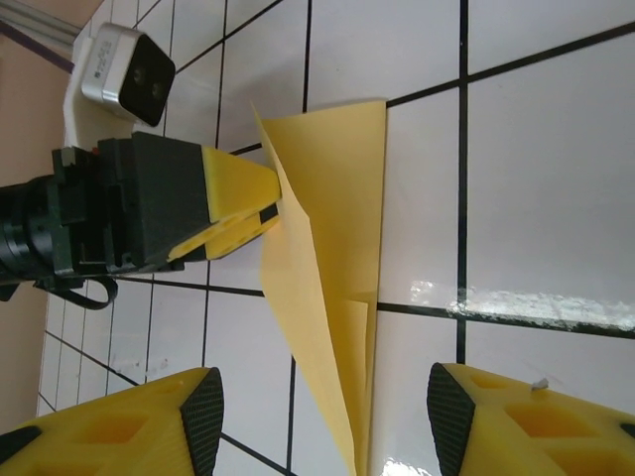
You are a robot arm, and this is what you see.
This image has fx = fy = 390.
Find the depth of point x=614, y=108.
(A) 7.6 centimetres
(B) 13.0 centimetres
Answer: B
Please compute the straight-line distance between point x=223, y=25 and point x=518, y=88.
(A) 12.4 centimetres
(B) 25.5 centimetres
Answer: B
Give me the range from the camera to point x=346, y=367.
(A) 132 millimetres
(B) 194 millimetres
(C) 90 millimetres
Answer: B
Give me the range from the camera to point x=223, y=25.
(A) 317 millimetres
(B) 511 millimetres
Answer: A
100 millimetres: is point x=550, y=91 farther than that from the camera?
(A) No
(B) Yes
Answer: B
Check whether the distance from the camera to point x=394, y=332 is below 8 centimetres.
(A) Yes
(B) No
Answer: B
